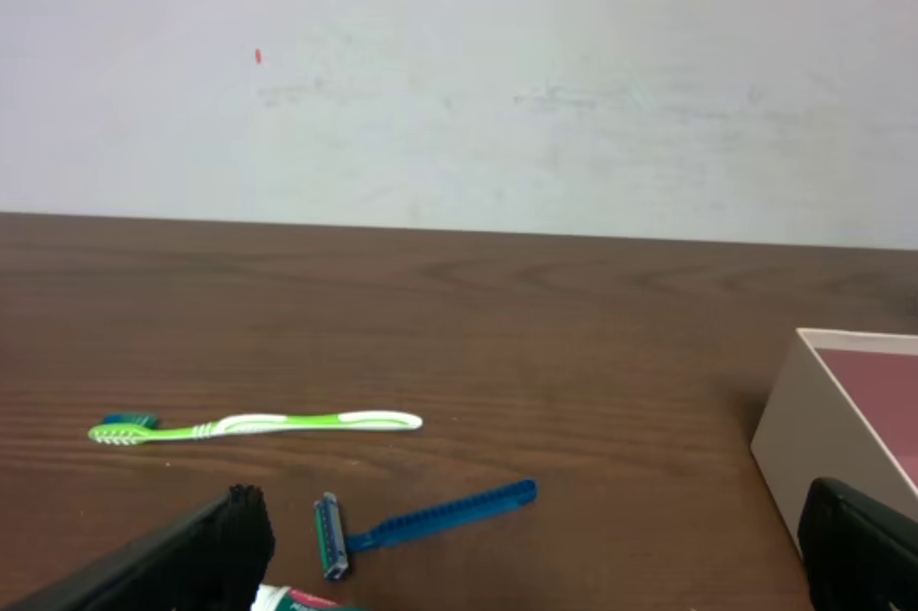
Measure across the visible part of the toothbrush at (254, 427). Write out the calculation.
Real span ≈ 19.0 cm
Edges: (92, 429), (418, 426)
Span in pixels = √((418 − 92)² + (429 − 426)²) = 326 px
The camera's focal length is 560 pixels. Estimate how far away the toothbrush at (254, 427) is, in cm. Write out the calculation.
Distance = focal length × real span ÷ span in pixels = 560 × 19.0 ÷ 326 = 32.6 cm
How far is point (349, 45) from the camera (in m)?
0.518
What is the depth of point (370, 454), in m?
0.331
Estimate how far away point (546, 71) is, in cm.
53.9
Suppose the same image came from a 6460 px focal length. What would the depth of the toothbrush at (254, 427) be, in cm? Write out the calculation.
Distance = focal length × real span ÷ span in pixels = 6460 × 19.0 ÷ 326 = 376.5 cm
